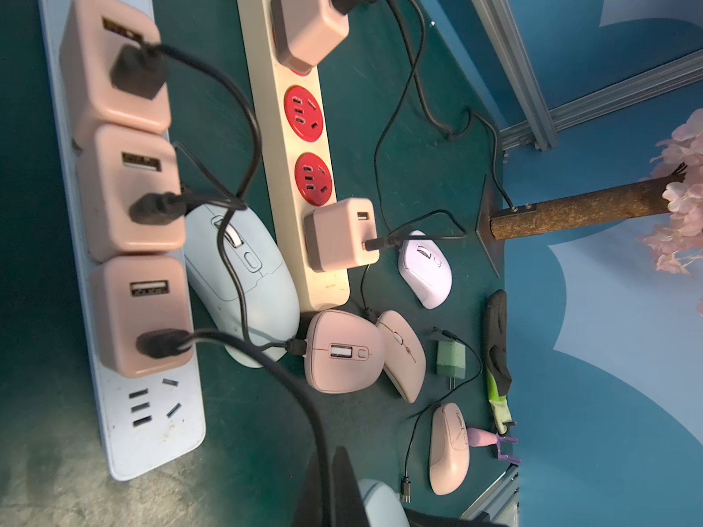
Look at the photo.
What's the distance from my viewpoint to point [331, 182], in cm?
Point [331, 182] sits about 23.3 centimeters away.
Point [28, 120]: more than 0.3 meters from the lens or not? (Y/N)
N
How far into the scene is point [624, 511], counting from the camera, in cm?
It's roughly 53.9 centimeters from the lens.
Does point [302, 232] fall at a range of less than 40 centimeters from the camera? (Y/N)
Y
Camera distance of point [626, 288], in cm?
59.4 centimeters, roughly.
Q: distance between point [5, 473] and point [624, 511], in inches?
About 33.0 inches, straight-line.
